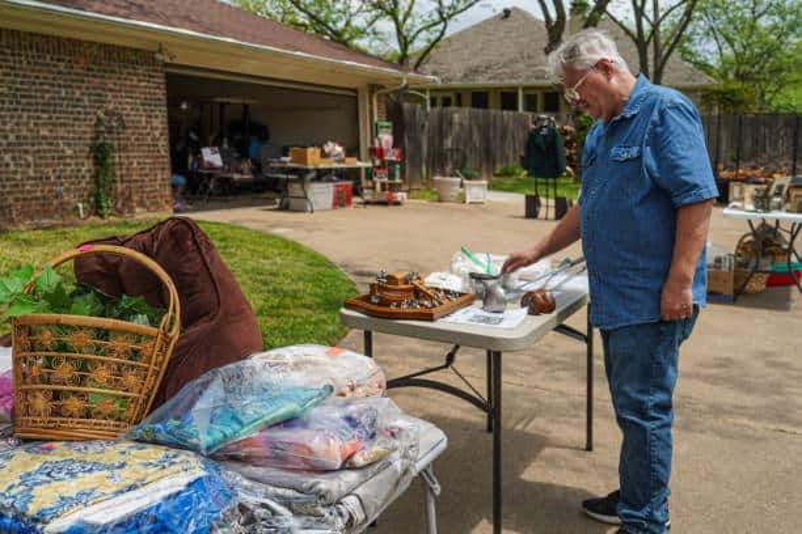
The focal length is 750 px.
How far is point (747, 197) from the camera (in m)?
7.30
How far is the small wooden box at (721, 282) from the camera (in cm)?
691.4
